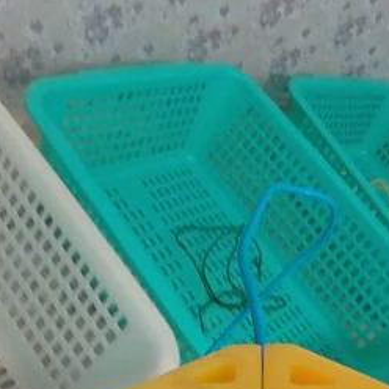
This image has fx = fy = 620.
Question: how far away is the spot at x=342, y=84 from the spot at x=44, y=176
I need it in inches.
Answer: The distance is about 17.2 in.

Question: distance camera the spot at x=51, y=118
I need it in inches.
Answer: Its depth is about 19.3 in.

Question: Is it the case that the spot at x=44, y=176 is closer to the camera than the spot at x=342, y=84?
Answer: yes

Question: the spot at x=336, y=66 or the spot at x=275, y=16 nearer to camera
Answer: I'd say the spot at x=275, y=16.

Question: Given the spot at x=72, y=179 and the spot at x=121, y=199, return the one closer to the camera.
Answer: That's the spot at x=72, y=179.

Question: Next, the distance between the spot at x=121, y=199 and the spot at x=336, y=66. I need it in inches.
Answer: Close to 13.3 in.

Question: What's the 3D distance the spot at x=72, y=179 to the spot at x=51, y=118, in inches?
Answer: Looks like 3.2 in.

